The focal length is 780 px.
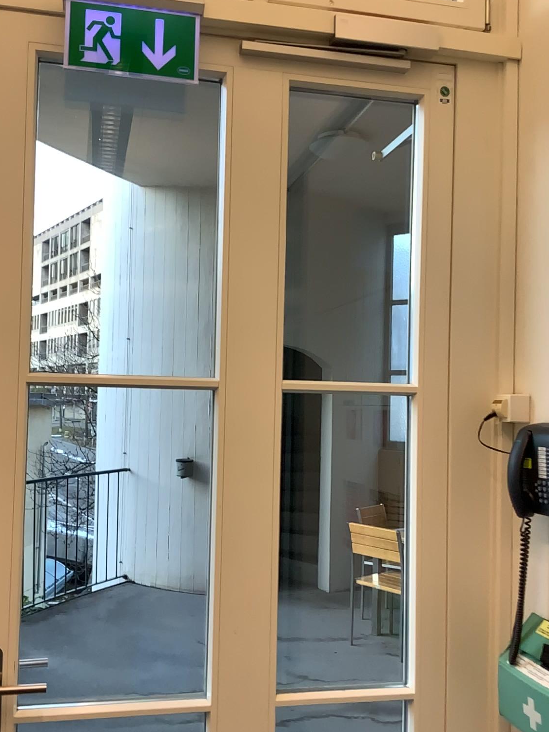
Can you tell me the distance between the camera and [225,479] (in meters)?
1.92

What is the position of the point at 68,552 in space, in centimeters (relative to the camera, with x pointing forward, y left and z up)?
(378, 101, -92)

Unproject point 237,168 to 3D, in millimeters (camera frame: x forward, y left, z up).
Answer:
(1957, 94, 495)

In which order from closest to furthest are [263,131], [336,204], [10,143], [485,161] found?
[10,143] → [263,131] → [485,161] → [336,204]

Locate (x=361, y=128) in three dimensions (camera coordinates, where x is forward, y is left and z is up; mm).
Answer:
(3371, -373, 1020)

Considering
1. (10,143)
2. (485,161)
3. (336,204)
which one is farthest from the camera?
(336,204)

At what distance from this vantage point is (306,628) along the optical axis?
391cm

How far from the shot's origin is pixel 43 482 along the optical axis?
372 cm

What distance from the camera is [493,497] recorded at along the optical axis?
2.04 m

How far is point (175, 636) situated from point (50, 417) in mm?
1429

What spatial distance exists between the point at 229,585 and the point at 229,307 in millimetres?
685

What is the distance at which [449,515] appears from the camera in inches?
80.4

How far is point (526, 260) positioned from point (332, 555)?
2.15m

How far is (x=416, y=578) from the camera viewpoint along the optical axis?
201 cm

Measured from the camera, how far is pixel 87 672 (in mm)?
3892

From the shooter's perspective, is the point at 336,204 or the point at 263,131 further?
the point at 336,204

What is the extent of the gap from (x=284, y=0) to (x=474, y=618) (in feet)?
5.38

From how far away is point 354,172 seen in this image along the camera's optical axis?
135 inches

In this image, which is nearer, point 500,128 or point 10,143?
point 10,143

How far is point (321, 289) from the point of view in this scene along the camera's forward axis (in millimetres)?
4001

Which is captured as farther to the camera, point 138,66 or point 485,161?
point 485,161

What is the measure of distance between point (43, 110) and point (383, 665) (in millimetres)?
2373

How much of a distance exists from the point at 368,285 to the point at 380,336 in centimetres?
22
